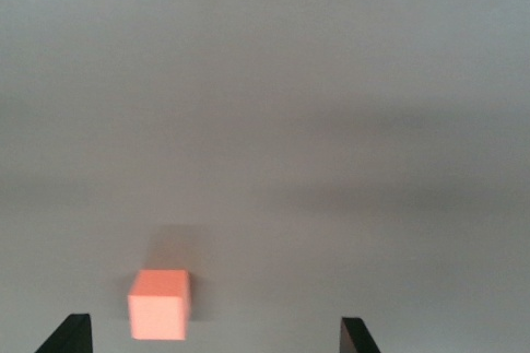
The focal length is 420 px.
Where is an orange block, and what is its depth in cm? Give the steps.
Pixel: (159, 303)
Edge pixels: (159, 269), (159, 340)
Size in the image = 340 − 269 = 71 px
Real size ≈ 8.7 cm
Depth = focal length × real size ÷ size in the image = 420 × 8.7 ÷ 71 = 51.5 cm
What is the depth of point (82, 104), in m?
0.480
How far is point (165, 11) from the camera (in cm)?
44.7
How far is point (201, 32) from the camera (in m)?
0.455
